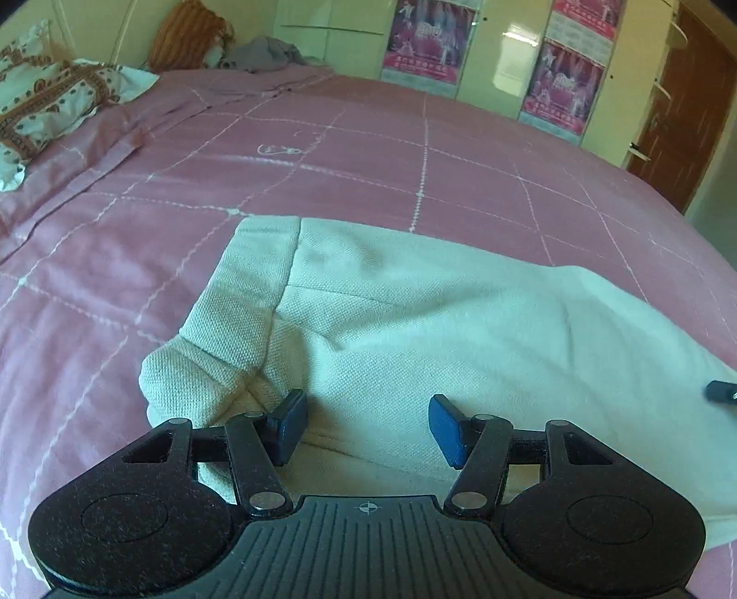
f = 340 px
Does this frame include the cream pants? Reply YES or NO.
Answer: YES
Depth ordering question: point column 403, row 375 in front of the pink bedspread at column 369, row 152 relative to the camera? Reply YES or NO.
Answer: YES
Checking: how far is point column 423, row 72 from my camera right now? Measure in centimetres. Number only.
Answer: 139.7
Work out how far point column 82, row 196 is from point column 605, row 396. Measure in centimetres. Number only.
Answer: 51.2
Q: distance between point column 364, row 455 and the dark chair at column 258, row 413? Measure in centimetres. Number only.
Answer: can't see any dark chair
